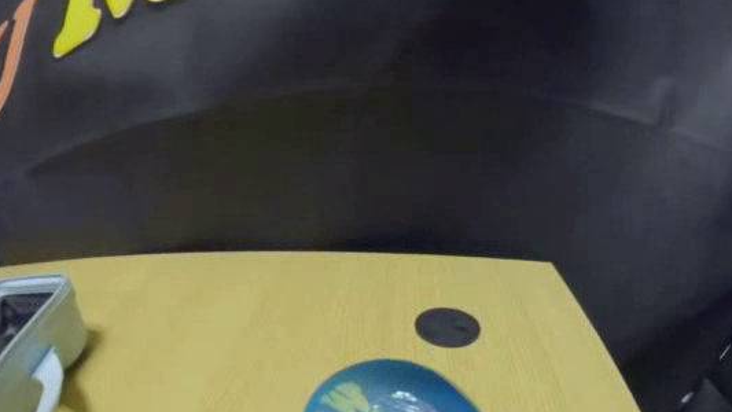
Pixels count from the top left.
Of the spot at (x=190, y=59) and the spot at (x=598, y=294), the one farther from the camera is the spot at (x=598, y=294).
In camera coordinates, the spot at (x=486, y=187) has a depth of 58 cm.
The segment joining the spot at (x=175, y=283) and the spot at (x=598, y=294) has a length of 60 cm.
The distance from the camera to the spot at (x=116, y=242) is 59 cm.
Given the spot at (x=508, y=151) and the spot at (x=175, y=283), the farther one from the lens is the spot at (x=508, y=151).
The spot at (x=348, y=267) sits 51 cm from the camera.
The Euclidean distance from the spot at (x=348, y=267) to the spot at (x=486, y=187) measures 22 cm.
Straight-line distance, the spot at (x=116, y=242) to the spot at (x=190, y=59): 31 cm.
